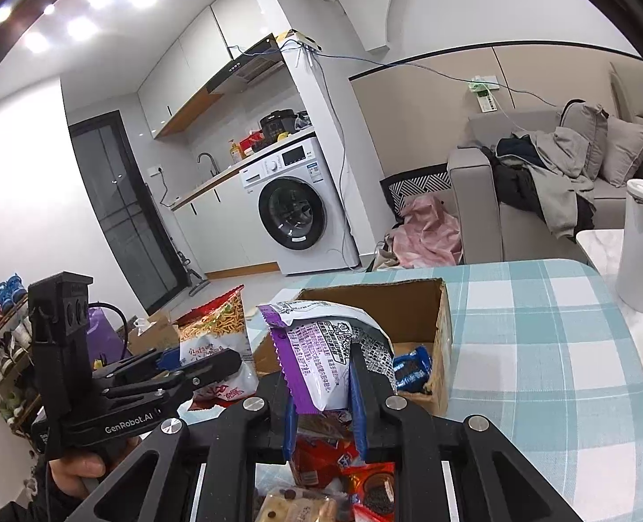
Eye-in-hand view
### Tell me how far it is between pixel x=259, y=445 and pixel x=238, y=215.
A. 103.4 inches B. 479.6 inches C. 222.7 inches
A.

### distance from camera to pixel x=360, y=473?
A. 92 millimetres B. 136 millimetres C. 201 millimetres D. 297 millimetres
C.

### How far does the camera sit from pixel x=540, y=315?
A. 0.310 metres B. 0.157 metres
A.

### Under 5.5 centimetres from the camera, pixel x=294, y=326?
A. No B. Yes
A.

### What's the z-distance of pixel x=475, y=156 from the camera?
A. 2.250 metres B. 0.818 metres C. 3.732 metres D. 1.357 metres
D.

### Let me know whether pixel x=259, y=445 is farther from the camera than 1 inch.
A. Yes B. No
A.

